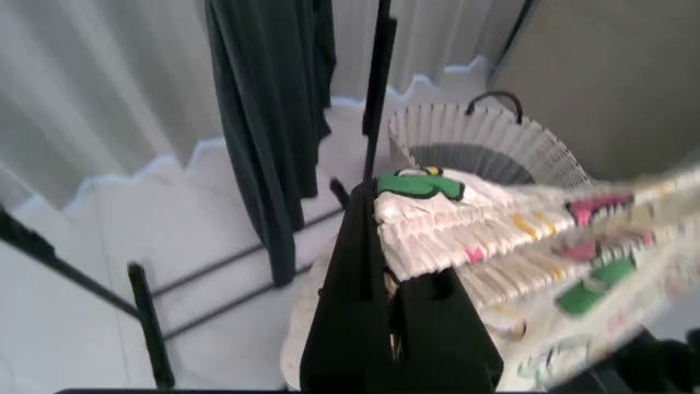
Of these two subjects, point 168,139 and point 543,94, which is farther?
point 543,94

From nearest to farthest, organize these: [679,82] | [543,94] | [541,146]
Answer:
1. [541,146]
2. [679,82]
3. [543,94]

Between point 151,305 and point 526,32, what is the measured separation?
5.630 feet

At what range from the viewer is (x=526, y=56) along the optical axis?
1.51 m

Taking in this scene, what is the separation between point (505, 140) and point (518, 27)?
929 mm

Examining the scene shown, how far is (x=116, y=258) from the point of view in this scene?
1.13 meters

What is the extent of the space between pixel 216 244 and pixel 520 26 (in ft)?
5.10

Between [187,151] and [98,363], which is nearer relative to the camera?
[98,363]

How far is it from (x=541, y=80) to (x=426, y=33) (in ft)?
1.73

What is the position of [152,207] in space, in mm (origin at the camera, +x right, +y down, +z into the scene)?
(-688, 25, 1243)

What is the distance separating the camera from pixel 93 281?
0.76 m

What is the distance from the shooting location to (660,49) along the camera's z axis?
1.13 meters

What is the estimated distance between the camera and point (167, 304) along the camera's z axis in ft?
3.45

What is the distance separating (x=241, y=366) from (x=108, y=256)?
572mm

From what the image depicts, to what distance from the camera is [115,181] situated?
1.29m

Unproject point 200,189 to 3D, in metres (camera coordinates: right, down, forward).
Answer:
(-0.539, -0.037, 1.295)

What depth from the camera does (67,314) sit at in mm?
1023

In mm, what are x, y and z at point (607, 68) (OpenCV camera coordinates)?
(938, -478, 1275)

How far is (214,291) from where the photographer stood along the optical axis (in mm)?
1081

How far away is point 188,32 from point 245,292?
79.4 cm

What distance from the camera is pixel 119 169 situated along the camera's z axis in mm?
1271

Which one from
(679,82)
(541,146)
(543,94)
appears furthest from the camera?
(543,94)
